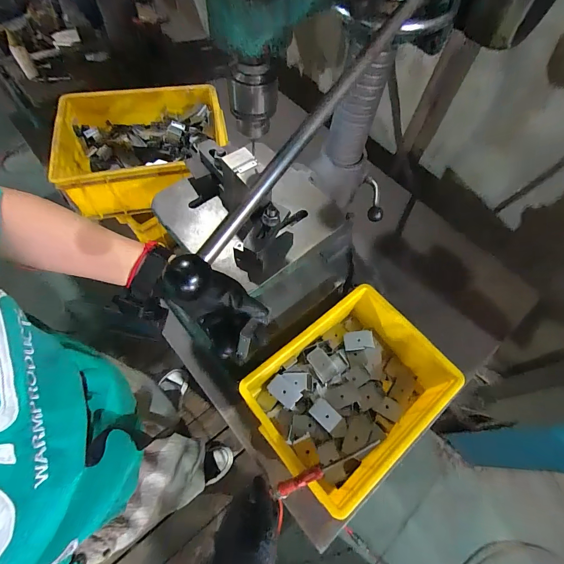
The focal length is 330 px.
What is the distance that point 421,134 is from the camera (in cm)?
114.5

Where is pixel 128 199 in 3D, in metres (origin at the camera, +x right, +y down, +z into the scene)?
(-0.321, -0.173, 0.685)

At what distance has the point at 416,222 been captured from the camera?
88.5 cm

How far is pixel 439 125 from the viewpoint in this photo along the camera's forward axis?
3.586ft

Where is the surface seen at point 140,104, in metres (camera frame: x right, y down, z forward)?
(-0.317, -0.396, 0.730)

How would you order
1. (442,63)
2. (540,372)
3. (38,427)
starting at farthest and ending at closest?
(540,372), (442,63), (38,427)

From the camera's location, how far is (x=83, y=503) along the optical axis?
0.37 m

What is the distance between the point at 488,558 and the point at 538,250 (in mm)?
1064

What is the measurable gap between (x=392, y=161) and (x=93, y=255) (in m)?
1.19

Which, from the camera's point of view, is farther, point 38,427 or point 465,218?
point 465,218

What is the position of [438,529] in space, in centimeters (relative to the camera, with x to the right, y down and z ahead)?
(55.1, 87.5, 115.3)

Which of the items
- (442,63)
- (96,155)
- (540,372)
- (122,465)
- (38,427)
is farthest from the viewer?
(540,372)

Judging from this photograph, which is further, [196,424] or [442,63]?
[196,424]

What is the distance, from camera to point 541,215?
3.412ft

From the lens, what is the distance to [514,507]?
123.3 cm

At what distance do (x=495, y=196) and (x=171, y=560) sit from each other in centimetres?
158.6

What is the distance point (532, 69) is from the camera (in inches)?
34.08

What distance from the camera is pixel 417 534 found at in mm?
1152

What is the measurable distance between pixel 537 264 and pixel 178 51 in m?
1.49

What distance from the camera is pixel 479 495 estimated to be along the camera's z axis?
1.19 metres

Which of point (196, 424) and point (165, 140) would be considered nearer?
point (165, 140)

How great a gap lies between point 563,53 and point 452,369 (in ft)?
2.76

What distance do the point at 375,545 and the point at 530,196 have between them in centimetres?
129.0
